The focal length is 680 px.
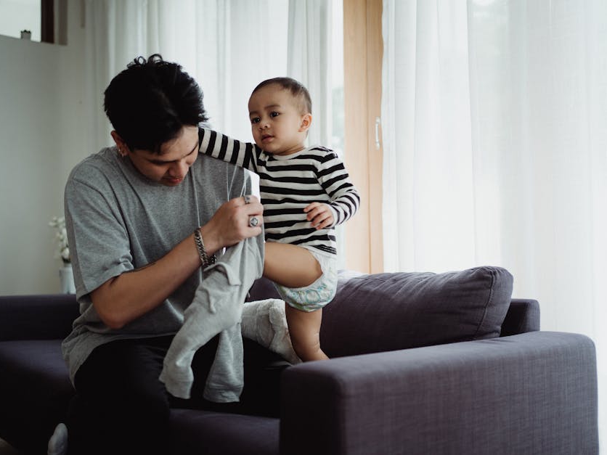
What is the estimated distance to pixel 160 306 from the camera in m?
1.67

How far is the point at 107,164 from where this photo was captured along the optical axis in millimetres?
1670

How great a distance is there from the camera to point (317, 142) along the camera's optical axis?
303cm

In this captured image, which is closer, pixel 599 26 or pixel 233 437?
pixel 233 437

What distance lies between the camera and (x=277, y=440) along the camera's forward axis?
1326 millimetres

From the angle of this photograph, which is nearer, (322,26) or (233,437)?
(233,437)

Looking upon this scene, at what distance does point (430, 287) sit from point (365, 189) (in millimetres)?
1297

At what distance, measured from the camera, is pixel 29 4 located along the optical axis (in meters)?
4.82

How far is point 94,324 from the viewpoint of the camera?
167 cm

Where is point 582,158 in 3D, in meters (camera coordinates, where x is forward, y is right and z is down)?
(1.95, 0.81, -0.20)

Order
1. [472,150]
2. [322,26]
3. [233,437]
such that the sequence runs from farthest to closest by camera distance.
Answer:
1. [322,26]
2. [472,150]
3. [233,437]

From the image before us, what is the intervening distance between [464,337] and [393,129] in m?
1.21

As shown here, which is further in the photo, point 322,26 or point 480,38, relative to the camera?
point 322,26

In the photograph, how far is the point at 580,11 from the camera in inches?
77.4

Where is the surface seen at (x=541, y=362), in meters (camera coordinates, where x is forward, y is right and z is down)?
(1.46, 0.51, 0.29)

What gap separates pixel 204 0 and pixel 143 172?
8.06 ft

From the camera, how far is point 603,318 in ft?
6.33

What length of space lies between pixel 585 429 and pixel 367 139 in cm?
173

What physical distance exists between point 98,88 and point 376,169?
2542 mm

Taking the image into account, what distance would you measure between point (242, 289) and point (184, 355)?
177 millimetres

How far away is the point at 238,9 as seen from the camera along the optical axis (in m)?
3.60

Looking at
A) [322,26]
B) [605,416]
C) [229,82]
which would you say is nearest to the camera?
[605,416]

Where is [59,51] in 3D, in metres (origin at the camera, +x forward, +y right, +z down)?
(4.87, -1.74, -1.26)
